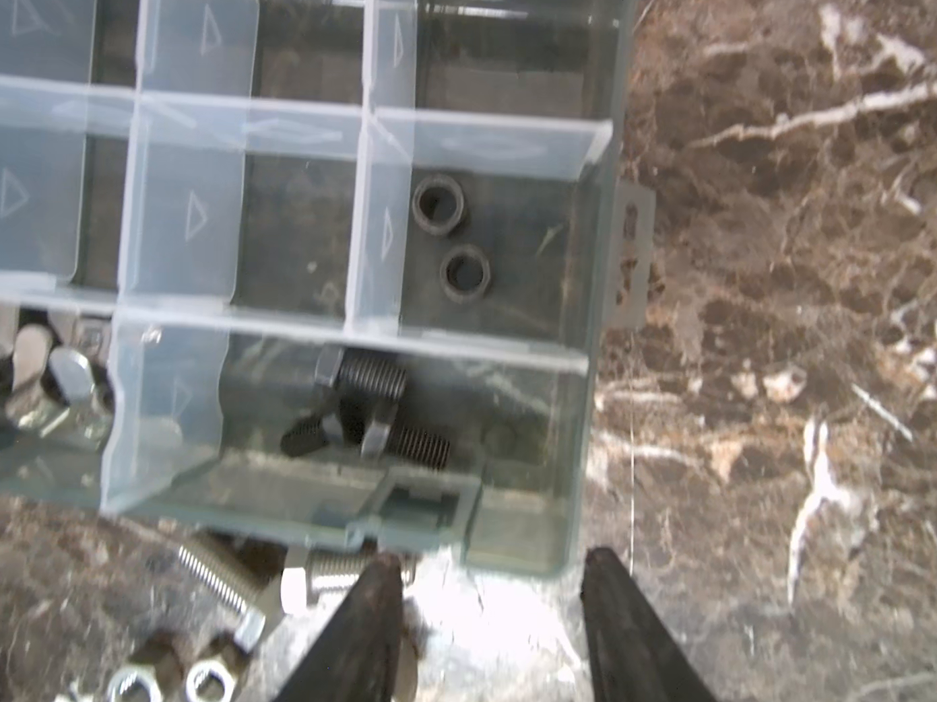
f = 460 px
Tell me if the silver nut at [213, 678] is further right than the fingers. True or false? False
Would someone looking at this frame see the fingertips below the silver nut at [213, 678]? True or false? False.
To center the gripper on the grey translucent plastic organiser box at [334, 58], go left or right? I'm going with left.
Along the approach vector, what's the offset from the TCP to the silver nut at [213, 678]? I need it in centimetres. Around 4.9 centimetres forward.
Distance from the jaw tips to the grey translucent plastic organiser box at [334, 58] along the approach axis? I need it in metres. It's 0.154 metres.
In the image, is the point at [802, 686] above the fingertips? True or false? False.
